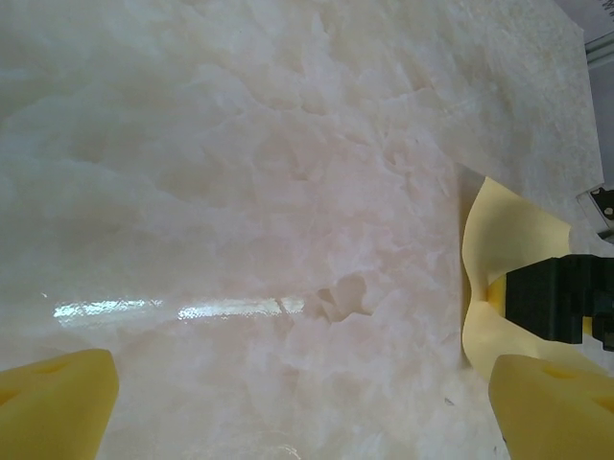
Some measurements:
the spot at pixel (197, 349) camera range: 17.2cm
depth separation the spot at pixel (52, 362) to the spot at pixel (124, 282): 7.4cm
the spot at pixel (590, 308) depth value: 23.9cm
the spot at pixel (334, 188) camera range: 23.7cm
distance between the spot at pixel (124, 282) and the spot at pixel (349, 187): 14.6cm
the spot at pixel (197, 349) to the spot at pixel (334, 188) dist: 12.4cm
